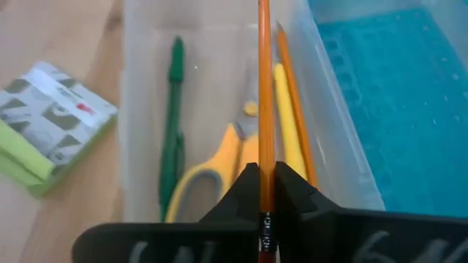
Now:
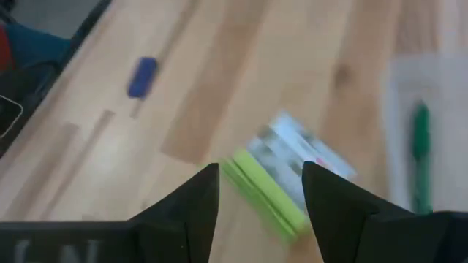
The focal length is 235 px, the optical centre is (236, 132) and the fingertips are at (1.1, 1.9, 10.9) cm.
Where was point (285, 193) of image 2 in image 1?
[30, 143]
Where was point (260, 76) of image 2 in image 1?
[17, 24]
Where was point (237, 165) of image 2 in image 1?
out of view
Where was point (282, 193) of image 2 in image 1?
[26, 144]
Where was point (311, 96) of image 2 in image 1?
[79, 43]
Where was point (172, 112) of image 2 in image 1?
out of view
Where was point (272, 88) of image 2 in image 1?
[32, 37]
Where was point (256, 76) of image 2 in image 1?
[11, 24]
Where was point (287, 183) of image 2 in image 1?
[37, 133]
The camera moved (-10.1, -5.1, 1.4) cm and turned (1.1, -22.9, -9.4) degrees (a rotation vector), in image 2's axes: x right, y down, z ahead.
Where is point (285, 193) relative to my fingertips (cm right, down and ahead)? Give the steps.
Same point in image 1: (30, 143)
Lens distortion: small
Without the rotation = (30, 143) rotated by (-1.1, 22.9, 9.4) degrees = (158, 125)
Parallax in x = 158 − 285 = -127 px
Pixels from centre = 158 − 236 = -78 px
Depth = (focal length × move right − pixels from centre × move ahead) ÷ parallax = (235 × (-10.1) − (-78) × 1.4) ÷ (-127) = (-2373.5 − (-109.2)) ÷ (-127) = -2264.3 ÷ (-127) = 17.8 cm
Right of the camera = (x − centre x) × depth ÷ focal length = (285 − 236) × 17.8 ÷ 235 = 3.7 cm
Down from the camera = (y − centre y) × depth ÷ focal length = (193 − 132) × 17.8 ÷ 235 = 4.6 cm
Offset = (right, down, depth) − fingertips = (3.7, 4.6, 17.8) − (1.1, 1.9, 10.9) = (2.6, 2.7, 6.9) cm
Is that point where the fingertips would close? no
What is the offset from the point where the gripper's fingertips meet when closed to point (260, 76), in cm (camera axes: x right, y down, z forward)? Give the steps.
Same point in image 1: (17, 24)
Lens distortion: small
Without the rotation = (17, 24) rotated by (-1.1, 22.9, 9.4) degrees = (165, 31)
Parallax in x = 165 − 260 = -95 px
Pixels from centre = 165 − 236 = -71 px
Depth = (focal length × move right − pixels from centre × move ahead) ÷ parallax = (235 × (-10.1) − (-71) × 1.4) ÷ (-95) = (-2373.5 − (-99.4)) ÷ (-95) = -2274.1 ÷ (-95) = 23.9 cm
Right of the camera = (x − centre x) × depth ÷ focal length = (260 − 236) × 23.9 ÷ 235 = 2.4 cm
Down from the camera = (y − centre y) × depth ÷ focal length = (76 − 132) × 23.9 ÷ 235 = -5.7 cm
Offset = (right, down, depth) − fingertips = (2.4, -5.7, 23.9) − (1.1, 1.9, 10.9) = (1.3, -7.6, 13.0) cm
Is that point where the fingertips would close? no
